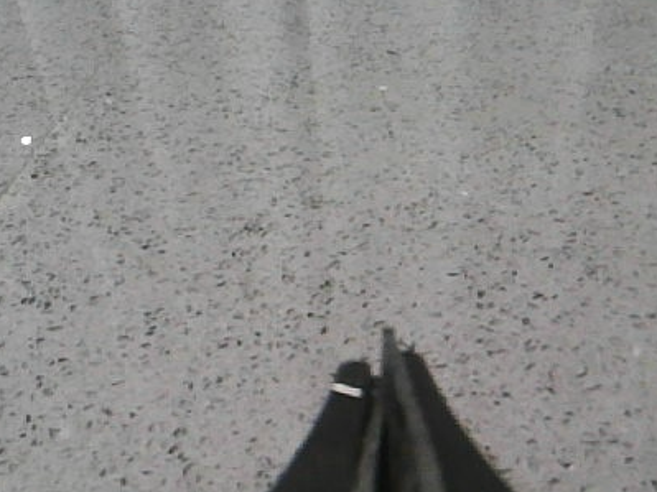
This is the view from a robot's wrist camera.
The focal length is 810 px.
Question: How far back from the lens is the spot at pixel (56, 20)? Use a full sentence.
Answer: The z-distance from the camera to the spot at pixel (56, 20) is 39 cm.

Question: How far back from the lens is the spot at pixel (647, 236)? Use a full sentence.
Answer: The z-distance from the camera to the spot at pixel (647, 236) is 23 cm.

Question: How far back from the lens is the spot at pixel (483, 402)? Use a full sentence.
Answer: The z-distance from the camera to the spot at pixel (483, 402) is 19 cm.

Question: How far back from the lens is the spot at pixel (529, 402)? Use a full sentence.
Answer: The z-distance from the camera to the spot at pixel (529, 402) is 19 cm.

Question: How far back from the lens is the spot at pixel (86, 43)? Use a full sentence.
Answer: The z-distance from the camera to the spot at pixel (86, 43) is 37 cm.

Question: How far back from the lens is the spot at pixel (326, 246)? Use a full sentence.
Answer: The z-distance from the camera to the spot at pixel (326, 246) is 24 cm.

